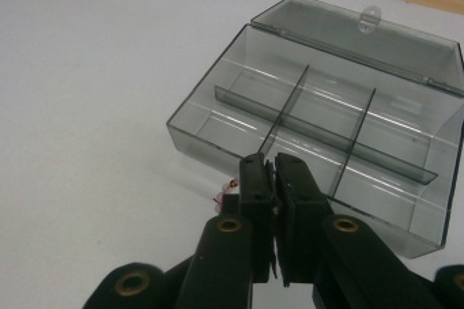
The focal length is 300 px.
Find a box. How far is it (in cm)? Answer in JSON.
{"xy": [334, 87], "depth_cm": 26.3}
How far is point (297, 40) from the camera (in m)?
0.245
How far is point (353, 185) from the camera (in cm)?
22.3
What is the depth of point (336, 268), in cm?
6.4
